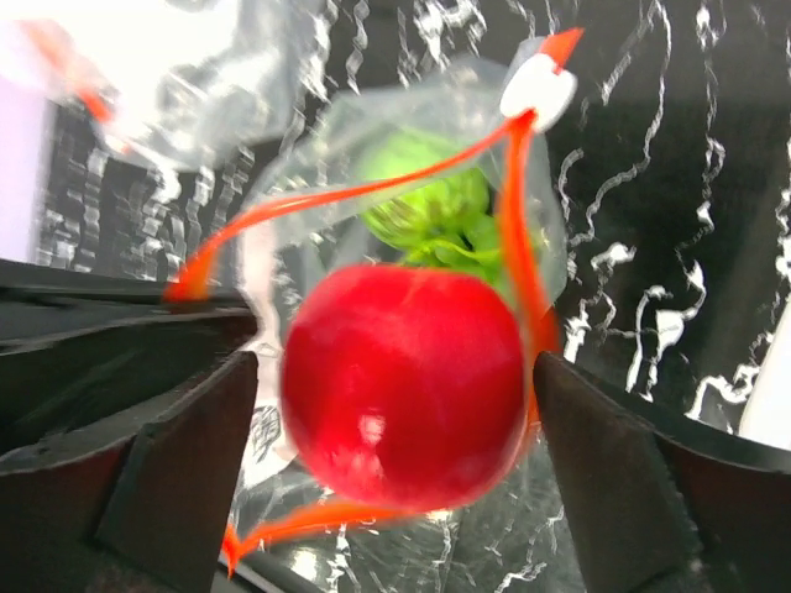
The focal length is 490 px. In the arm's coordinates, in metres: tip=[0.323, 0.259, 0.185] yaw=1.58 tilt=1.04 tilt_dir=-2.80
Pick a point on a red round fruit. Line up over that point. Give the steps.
Red round fruit: pixel (402, 388)
Going straight down, the gripper lands at: (394, 364)
Error right in the picture: about 0.013 m
Error up in the picture: about -0.005 m
Picture right, in the arm's axes = (cos(yaw), sin(yaw)) = (cos(1.58), sin(1.58)) = (-0.009, 1.000)
Picture up, in the arm's axes = (-sin(yaw), cos(yaw)) = (-1.000, -0.009)
Move = error right * picture right + error up * picture up = 0.013 * (-0.009, 1.000) + (-0.005) * (-1.000, -0.009) = (0.005, 0.013) m
New position = tip + move = (0.323, 0.259) + (0.005, 0.013) = (0.328, 0.272) m
Distance to move = sqrt(0.005^2 + 0.013^2) = 0.014 m
Lined up before the move (within 0.02 m)? 0.014 < 0.02, so yes
